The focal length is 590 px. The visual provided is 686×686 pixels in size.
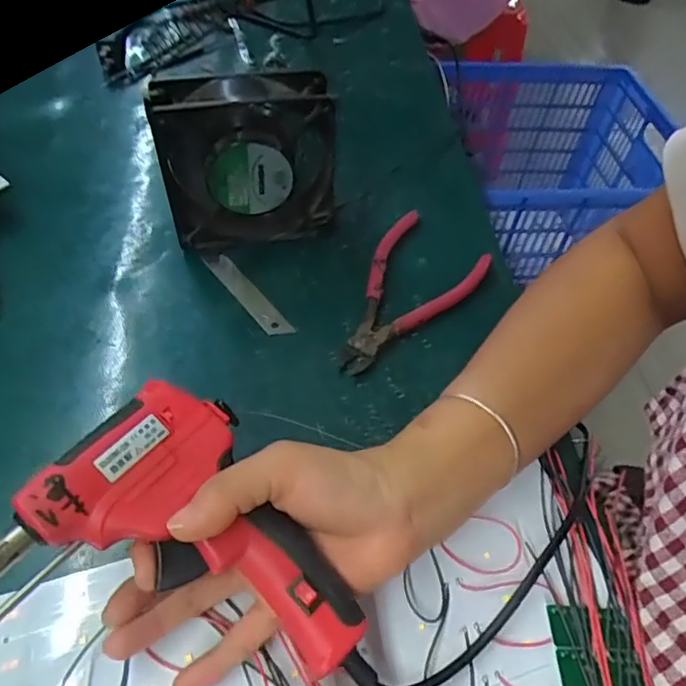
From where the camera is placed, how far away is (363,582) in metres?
0.277

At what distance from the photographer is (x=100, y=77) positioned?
1.974 feet

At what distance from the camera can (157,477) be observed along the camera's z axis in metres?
0.261

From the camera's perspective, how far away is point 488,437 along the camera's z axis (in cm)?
29.9

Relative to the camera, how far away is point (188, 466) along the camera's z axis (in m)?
0.267

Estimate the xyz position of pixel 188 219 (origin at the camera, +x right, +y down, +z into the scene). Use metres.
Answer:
(-0.119, -0.096, 0.453)

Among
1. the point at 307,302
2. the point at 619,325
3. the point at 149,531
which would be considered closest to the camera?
the point at 149,531

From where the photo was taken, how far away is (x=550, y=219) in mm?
1064

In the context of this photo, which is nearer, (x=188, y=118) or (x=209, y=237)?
(x=188, y=118)

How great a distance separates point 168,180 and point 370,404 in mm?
222

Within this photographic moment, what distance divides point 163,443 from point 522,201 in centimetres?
90.4

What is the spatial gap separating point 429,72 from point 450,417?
538 millimetres

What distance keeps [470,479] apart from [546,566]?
0.067 metres

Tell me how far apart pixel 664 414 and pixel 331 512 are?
17.4cm

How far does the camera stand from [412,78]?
672 mm

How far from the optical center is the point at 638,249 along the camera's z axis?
1.141 feet

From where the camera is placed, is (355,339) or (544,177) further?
(544,177)

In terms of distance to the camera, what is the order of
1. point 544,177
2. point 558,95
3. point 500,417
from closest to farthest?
point 500,417 < point 558,95 < point 544,177

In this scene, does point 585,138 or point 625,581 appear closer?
point 625,581

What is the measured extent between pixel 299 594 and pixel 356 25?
2.194 feet

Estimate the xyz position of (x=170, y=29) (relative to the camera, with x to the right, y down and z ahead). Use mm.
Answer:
(-169, -307, 575)

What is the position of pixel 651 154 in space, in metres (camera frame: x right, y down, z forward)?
(0.680, -0.414, 1.293)

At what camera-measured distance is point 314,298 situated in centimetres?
45.1
